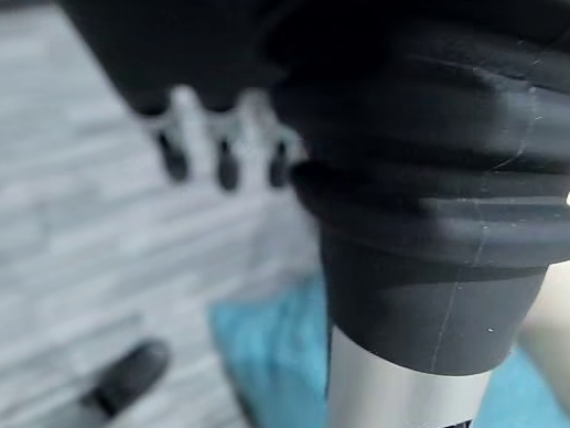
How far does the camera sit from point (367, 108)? Depth: 6.6 centimeters.
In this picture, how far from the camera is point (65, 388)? Roughly 48.3 centimeters.
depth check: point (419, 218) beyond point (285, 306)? nope
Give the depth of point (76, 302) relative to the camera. 55.7 centimeters.
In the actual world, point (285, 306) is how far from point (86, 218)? Somewhere around 41.3 centimeters.
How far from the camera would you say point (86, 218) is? That's 64.6 centimeters.
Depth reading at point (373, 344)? That's 8.5 centimeters.
